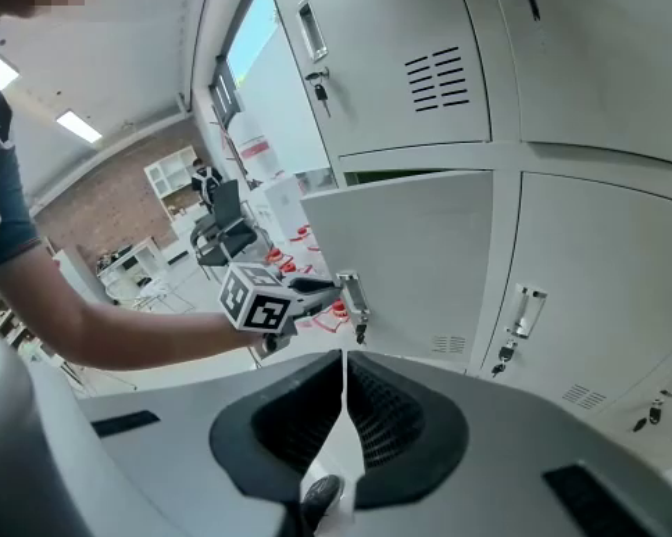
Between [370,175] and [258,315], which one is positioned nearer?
[258,315]

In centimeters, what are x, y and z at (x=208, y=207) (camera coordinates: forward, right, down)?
(263.4, -180.9, -82.4)

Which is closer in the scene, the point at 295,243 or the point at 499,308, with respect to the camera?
the point at 499,308

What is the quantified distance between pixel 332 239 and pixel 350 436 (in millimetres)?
513

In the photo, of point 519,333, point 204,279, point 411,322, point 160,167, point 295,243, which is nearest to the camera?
point 519,333

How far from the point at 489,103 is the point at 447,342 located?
1.363ft

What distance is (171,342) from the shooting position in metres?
0.232

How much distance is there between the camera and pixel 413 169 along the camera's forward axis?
25.4 cm

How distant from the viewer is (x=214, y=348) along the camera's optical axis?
26.8 centimetres

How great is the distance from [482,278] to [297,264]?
996 mm

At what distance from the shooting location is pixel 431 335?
405 mm

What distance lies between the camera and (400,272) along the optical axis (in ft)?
1.093

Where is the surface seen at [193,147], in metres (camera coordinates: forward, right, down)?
(3.255, -2.835, -2.282)

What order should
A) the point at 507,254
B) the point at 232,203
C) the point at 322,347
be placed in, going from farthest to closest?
1. the point at 232,203
2. the point at 322,347
3. the point at 507,254

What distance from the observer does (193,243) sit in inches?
94.52

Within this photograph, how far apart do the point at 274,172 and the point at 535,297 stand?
5.082 feet

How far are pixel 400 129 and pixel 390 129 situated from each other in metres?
0.015

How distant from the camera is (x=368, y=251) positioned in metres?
0.332

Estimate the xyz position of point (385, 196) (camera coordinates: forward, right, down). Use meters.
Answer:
(0.261, 0.065, -0.095)

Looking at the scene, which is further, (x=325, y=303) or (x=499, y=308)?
(x=325, y=303)

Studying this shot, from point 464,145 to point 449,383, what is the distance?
0.755ft

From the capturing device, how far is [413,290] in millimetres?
348

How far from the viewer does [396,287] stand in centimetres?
35.9
